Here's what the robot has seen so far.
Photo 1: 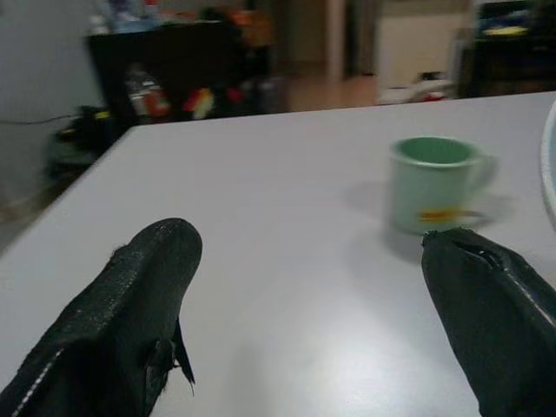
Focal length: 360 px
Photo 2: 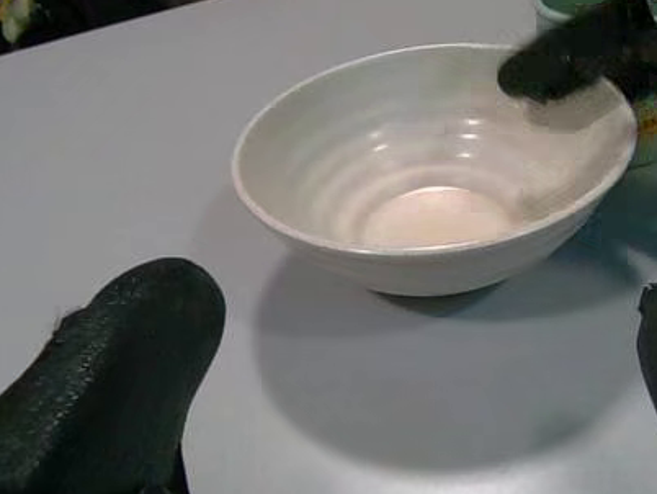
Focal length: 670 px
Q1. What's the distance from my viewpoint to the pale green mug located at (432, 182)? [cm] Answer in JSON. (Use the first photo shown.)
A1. {"estimate_cm": 31.6}

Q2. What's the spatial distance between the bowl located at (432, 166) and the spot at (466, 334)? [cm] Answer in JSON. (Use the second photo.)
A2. {"estimate_cm": 9.9}

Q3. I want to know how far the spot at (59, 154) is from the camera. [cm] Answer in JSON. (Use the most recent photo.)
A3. {"estimate_cm": 44.3}

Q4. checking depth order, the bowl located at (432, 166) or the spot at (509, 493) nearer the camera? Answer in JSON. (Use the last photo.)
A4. {"estimate": "spot at (509, 493)"}

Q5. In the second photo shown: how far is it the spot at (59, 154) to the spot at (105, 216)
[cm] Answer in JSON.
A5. {"estimate_cm": 9.2}

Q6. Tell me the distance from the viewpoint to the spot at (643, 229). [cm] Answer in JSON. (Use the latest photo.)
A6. {"estimate_cm": 29.0}

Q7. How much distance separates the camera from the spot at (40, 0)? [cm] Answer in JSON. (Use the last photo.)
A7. {"estimate_cm": 128.6}

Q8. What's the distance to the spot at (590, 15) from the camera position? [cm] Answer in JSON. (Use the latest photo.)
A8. {"estimate_cm": 23.9}

